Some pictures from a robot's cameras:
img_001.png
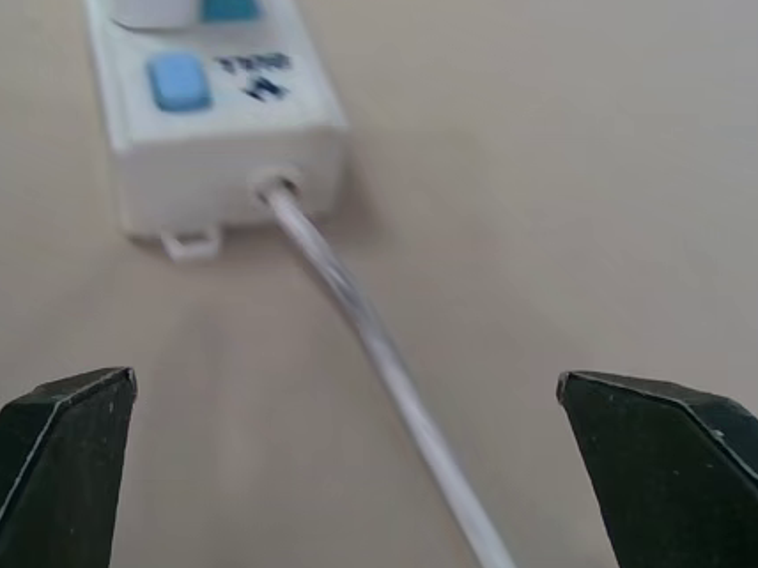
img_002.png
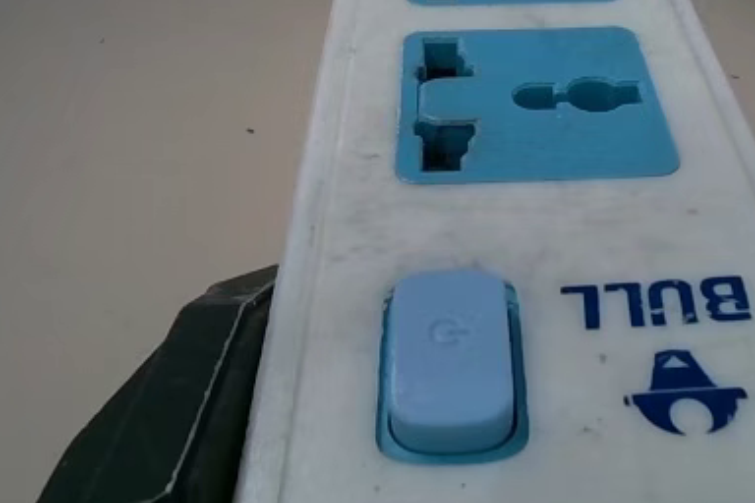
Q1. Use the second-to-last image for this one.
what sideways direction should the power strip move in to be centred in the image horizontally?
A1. Right.

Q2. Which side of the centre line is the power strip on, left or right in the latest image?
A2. Right.

